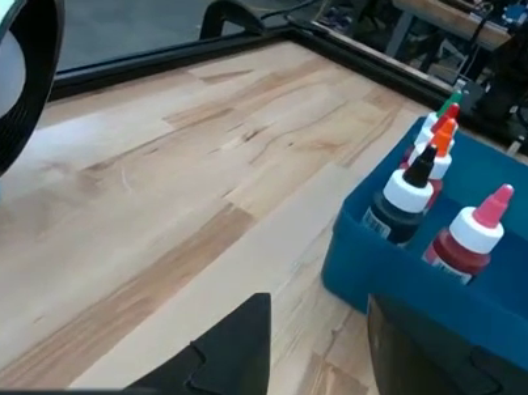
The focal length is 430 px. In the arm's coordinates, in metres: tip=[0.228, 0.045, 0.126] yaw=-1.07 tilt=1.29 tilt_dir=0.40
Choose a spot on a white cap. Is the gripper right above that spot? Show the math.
White cap: pixel (408, 196)
Spot straight below the gripper: below the image
Gap right in the image ≈ 0.078 m
Gap up in the image ≈ 0.145 m
Image right, in the arm's axes = (cos(yaw), sin(yaw)) = (cos(-1.07), sin(-1.07)) = (0.480, -0.877)
Image up, in the arm's axes = (-sin(yaw), cos(yaw)) = (0.877, 0.480)
Move = gap right × image right + gap up × image up = 0.078 × (0.480, -0.877) + 0.145 × (0.877, 0.480) = (0.165, 0.001) m
Goal = tip + move = (0.228, 0.045) + (0.165, 0.001) = (0.393, 0.046) m
Distance to move = √(0.165² + 0.001²) = 0.165 m
Lined up (within 0.02 m)? 0.165 ≥ 0.02, so no
